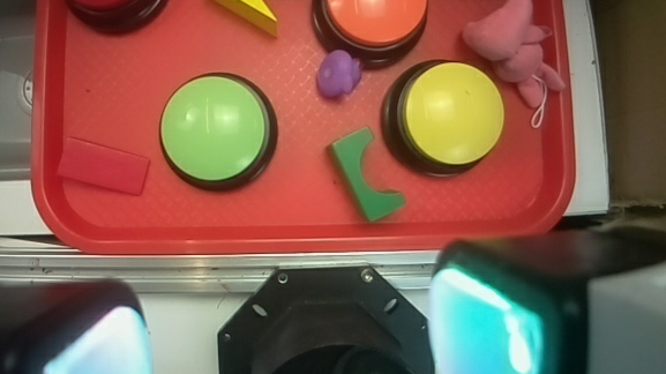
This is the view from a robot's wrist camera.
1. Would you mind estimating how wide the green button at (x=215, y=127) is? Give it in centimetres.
roughly 7.8 centimetres
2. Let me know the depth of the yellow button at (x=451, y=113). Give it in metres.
roughly 0.251 metres
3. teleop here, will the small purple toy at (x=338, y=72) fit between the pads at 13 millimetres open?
no
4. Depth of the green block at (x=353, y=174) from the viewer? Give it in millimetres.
roughly 259 millimetres
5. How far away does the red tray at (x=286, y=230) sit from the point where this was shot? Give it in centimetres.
roughly 28.3 centimetres
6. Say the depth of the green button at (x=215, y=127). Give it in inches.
roughly 9.9 inches
